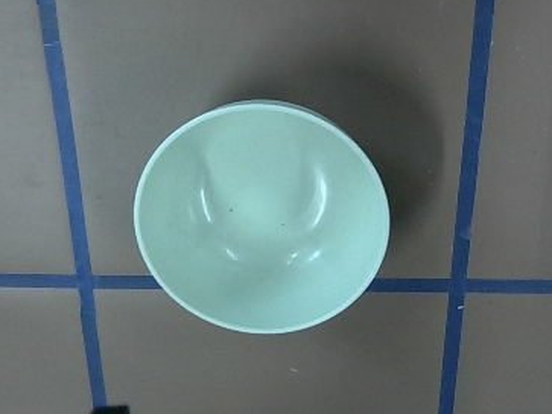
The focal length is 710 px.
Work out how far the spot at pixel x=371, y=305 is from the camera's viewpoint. I'd say 45.3 cm.
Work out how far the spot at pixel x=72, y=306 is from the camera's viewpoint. I'd say 46.8 cm.
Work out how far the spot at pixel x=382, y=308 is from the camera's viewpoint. I'd say 45.3 cm.
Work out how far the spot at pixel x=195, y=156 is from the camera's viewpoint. I'd say 40.1 cm.
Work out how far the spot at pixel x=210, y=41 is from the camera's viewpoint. I'd say 38.6 cm.
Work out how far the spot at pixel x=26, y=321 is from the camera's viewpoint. I'd say 47.5 cm.
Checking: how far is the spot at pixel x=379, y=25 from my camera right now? 37.6 cm, roughly.
